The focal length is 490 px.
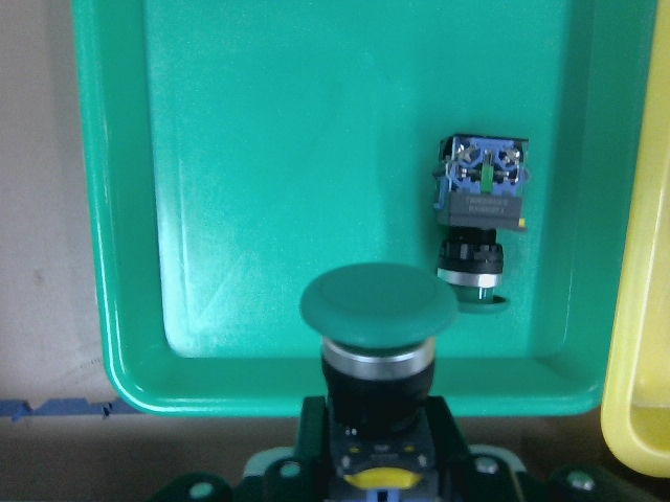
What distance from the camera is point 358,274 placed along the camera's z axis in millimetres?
139

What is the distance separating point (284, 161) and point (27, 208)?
5.12 inches

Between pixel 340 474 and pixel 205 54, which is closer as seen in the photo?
pixel 340 474

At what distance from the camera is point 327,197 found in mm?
240

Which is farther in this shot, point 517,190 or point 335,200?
point 335,200

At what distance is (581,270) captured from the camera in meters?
0.244

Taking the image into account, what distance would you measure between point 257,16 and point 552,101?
14.5 centimetres

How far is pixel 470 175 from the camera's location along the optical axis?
0.213 meters

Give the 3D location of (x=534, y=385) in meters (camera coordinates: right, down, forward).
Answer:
(0.098, 0.067, 0.241)

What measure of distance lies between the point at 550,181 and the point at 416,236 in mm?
71

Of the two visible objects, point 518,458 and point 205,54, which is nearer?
point 205,54

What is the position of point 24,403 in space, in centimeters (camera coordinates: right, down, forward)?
(-16.8, 8.2, 26.1)

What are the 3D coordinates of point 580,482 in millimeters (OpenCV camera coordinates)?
(51, 49, 102)

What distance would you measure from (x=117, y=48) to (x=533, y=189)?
0.669ft

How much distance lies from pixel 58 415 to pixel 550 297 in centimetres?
26.9

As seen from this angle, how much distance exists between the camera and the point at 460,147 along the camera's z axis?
21.3 cm

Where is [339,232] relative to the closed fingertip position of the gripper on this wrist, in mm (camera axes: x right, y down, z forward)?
(-10, -67, 83)

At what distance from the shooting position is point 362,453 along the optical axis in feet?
0.408

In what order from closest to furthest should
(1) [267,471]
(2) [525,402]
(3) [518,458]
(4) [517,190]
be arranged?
(1) [267,471] → (4) [517,190] → (2) [525,402] → (3) [518,458]

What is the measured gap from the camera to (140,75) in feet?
0.739

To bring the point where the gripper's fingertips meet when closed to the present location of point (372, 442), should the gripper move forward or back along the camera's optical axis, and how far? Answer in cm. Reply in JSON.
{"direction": "back", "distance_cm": 3.3}

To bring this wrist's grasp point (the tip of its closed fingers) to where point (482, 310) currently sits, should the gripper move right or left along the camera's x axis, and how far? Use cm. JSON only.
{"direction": "right", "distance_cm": 5.3}

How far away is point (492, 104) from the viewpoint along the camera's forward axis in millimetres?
233

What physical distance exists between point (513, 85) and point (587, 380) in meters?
0.148

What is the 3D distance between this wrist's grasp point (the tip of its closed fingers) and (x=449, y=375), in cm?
9.7

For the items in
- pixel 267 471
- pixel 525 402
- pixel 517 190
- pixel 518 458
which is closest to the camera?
pixel 267 471

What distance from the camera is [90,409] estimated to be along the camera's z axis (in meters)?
0.262
